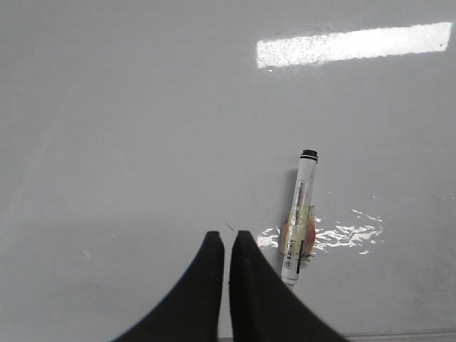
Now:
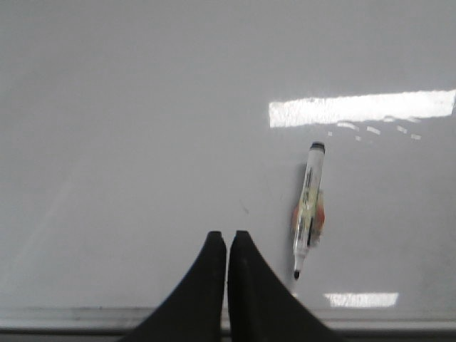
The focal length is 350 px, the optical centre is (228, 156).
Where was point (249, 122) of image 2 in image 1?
[232, 121]
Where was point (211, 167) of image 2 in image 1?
[189, 177]
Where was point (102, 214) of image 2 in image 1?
[66, 235]
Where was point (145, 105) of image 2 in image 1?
[109, 99]
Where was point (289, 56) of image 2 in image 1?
[279, 35]
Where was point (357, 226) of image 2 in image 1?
[350, 243]
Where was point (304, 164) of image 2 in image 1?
[294, 171]
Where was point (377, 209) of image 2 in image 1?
[372, 224]
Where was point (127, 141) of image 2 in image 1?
[89, 145]
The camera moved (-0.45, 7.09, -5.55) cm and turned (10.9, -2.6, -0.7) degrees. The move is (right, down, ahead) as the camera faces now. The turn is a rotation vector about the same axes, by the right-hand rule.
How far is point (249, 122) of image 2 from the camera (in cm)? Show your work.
Same point in image 1: (232, 121)
Lens distortion: small
Corrected for the turn = (232, 121) rotated by (-10.9, 2.6, 0.7) degrees = (248, 188)
Shift in y = 188 - 122 = 66 px
Pixels from centre = 188 - 156 = 32 px
Depth = (focal length × move down - pixels from centre × move ahead) / shift = (350 × 7.09 - 32 × (-5.55)) / 66 = (2481.5 - (-177.6)) / 66 = 2659.1 / 66 = 40.3 cm
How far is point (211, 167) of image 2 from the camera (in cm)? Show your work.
Same point in image 1: (189, 177)
Lens distortion: small
Corrected for the turn = (189, 177) rotated by (-10.9, 2.6, 0.7) degrees = (203, 245)
Shift in y = 245 - 167 = 78 px
Pixels from centre = 245 - 156 = 89 px
Depth = (focal length × move down - pixels from centre × move ahead) / shift = (350 × 7.09 - 89 × (-5.55)) / 78 = (2481.5 - (-493.95)) / 78 = 2975.45 / 78 = 38.1 cm
